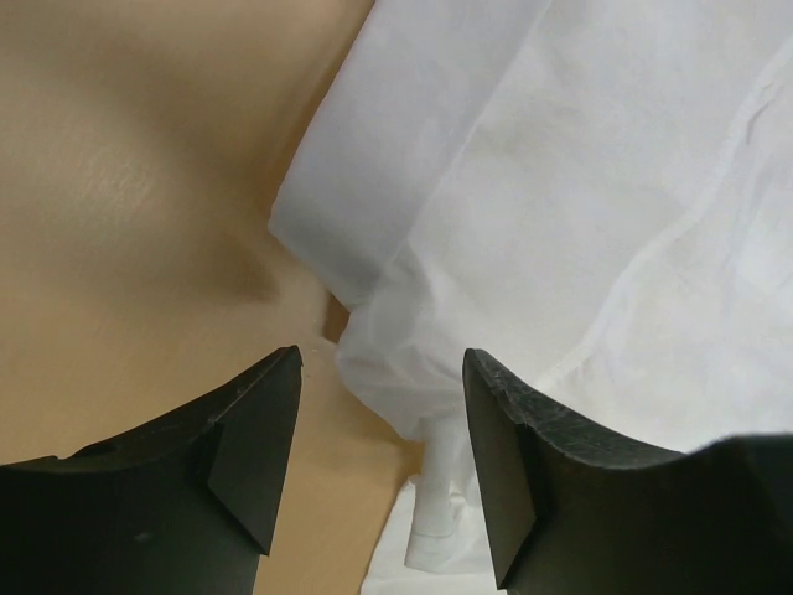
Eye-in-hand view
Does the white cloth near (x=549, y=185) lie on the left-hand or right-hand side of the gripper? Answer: right
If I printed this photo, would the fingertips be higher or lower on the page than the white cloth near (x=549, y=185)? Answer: lower
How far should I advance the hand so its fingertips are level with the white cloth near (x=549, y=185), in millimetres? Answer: 58
